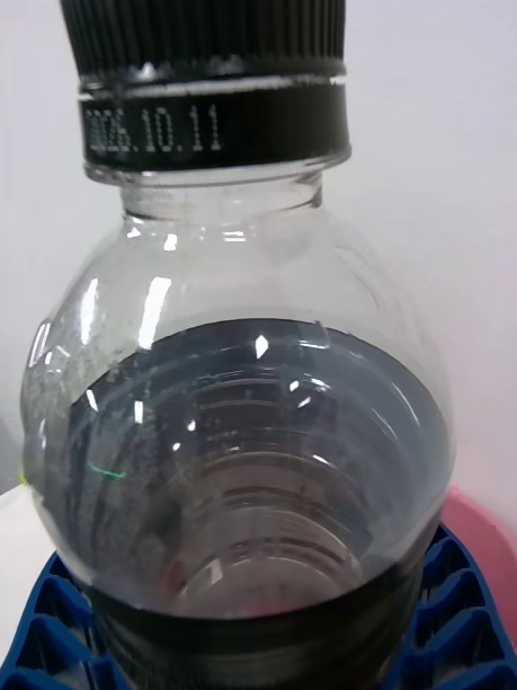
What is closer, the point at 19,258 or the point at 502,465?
the point at 502,465

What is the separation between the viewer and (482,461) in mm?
269

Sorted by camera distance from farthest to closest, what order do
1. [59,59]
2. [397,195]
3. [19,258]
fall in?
[19,258] → [59,59] → [397,195]

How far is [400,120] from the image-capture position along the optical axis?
23.0 cm

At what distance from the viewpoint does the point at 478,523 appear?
10.21 inches

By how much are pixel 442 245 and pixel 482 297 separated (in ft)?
0.12

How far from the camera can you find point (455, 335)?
0.25 metres

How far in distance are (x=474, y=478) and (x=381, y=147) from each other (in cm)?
20.7

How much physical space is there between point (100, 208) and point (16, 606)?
1.748ft

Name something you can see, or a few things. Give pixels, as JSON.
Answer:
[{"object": "bottle", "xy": [244, 435]}]

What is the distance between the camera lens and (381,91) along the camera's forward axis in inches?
9.13

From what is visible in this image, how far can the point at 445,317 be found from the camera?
0.25m

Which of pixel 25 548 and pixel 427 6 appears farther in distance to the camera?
pixel 25 548

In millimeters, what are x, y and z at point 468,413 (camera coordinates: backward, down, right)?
(-264, 41, 125)

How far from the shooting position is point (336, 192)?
10.56 inches

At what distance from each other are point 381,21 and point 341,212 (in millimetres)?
96

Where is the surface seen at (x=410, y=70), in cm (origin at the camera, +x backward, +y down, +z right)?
(-22.0, -13.7, 7.6)

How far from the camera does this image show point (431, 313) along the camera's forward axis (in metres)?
0.26
